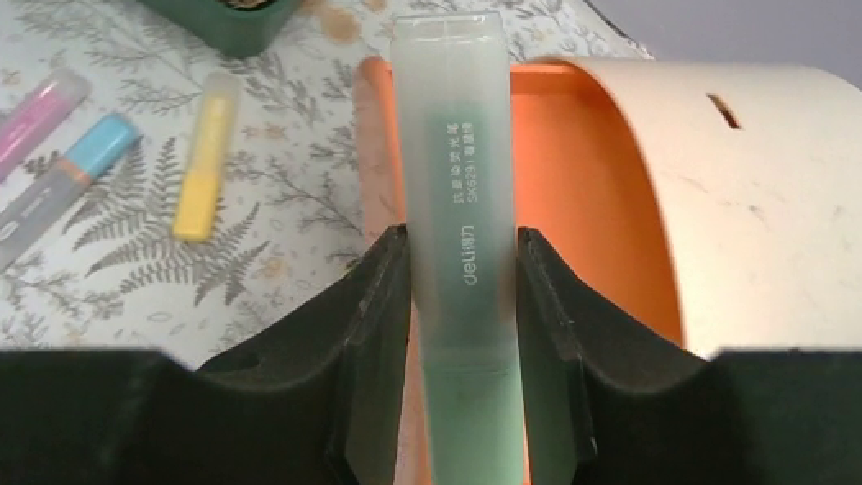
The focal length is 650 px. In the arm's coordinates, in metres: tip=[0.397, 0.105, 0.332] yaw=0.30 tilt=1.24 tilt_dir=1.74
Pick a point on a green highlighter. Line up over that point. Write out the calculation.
Green highlighter: pixel (449, 61)
Where the gripper would land: (465, 242)
Gap right in the image ≈ -0.014 m
Gap up in the image ≈ 0.030 m
Image right, in the arm's axes = (cos(yaw), sin(yaw)) = (cos(0.30), sin(0.30)) = (0.955, 0.296)
Image up, in the arm's axes = (-sin(yaw), cos(yaw)) = (-0.296, 0.955)
Move = gap right × image right + gap up × image up = -0.014 × (0.955, 0.296) + 0.030 × (-0.296, 0.955) = (-0.022, 0.025) m
Goal = tip + move = (0.397, 0.105) + (-0.022, 0.025) = (0.375, 0.130) m
Length of the move = √((-0.022)² + 0.025²) = 0.033 m
Lined up before moving (within 0.02 m)? 0.033 ≥ 0.02, so no
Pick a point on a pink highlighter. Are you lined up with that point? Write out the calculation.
Pink highlighter: pixel (56, 95)
Where the gripper would land: (465, 242)
Gap right in the image ≈ -0.171 m
Gap up in the image ≈ 0.143 m
Image right, in the arm's axes = (cos(yaw), sin(yaw)) = (cos(0.30), sin(0.30)) = (0.955, 0.296)
Image up, in the arm's axes = (-sin(yaw), cos(yaw)) = (-0.296, 0.955)
Move = gap right × image right + gap up × image up = -0.171 × (0.955, 0.296) + 0.143 × (-0.296, 0.955) = (-0.206, 0.086) m
Goal = tip + move = (0.397, 0.105) + (-0.206, 0.086) = (0.191, 0.191) m
Length of the move = √((-0.206)² + 0.086²) = 0.223 m
Lined up (within 0.02 m)? 0.223 ≥ 0.02, so no
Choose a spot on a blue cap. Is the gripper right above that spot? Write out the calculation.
Blue cap: pixel (97, 151)
Where the gripper would land: (465, 242)
Gap right in the image ≈ -0.141 m
Gap up in the image ≈ 0.107 m
Image right, in the arm's axes = (cos(yaw), sin(yaw)) = (cos(0.30), sin(0.30)) = (0.955, 0.296)
Image up, in the arm's axes = (-sin(yaw), cos(yaw)) = (-0.296, 0.955)
Move = gap right × image right + gap up × image up = -0.141 × (0.955, 0.296) + 0.107 × (-0.296, 0.955) = (-0.166, 0.060) m
Goal = tip + move = (0.397, 0.105) + (-0.166, 0.060) = (0.231, 0.165) m
Length of the move = √((-0.166)² + 0.060²) = 0.177 m
Lined up (within 0.02 m)? 0.177 ≥ 0.02, so no
